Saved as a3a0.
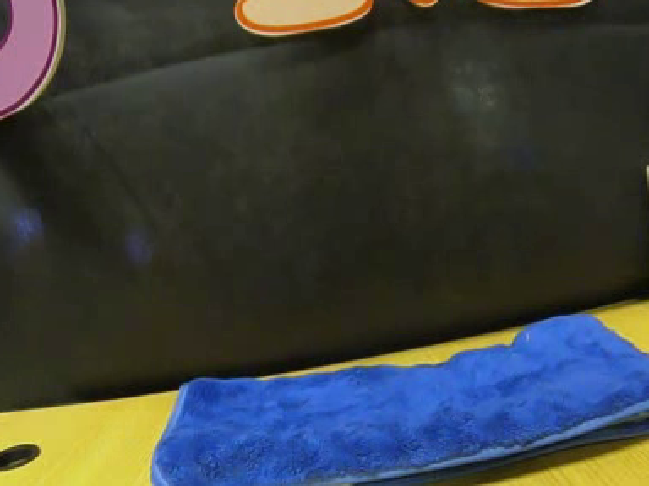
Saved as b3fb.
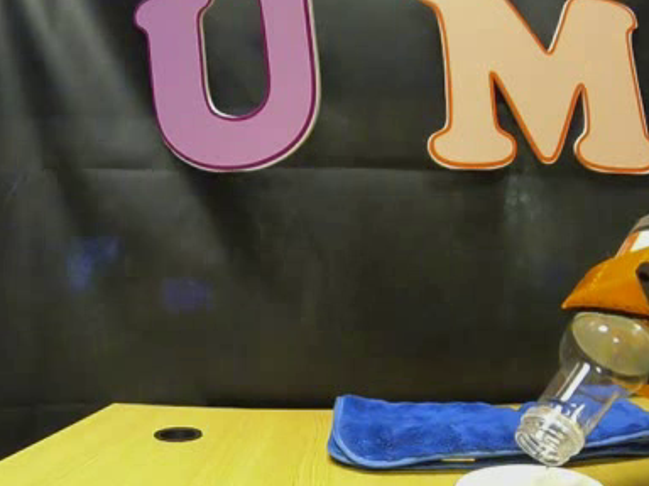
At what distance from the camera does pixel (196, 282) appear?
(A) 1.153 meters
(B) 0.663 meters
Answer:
B
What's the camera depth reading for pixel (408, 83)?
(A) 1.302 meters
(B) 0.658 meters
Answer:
B
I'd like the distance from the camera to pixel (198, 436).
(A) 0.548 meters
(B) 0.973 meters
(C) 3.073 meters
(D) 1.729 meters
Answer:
A
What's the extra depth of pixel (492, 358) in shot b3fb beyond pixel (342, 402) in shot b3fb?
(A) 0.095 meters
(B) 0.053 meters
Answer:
A
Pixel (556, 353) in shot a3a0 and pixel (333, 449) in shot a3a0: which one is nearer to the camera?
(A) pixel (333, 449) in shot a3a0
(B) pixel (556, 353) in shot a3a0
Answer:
A
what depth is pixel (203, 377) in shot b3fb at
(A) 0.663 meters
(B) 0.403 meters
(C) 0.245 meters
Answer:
A
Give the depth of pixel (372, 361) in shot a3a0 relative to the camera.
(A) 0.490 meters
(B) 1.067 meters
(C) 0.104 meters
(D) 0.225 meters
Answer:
A
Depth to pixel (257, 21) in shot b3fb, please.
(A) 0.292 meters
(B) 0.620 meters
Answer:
B
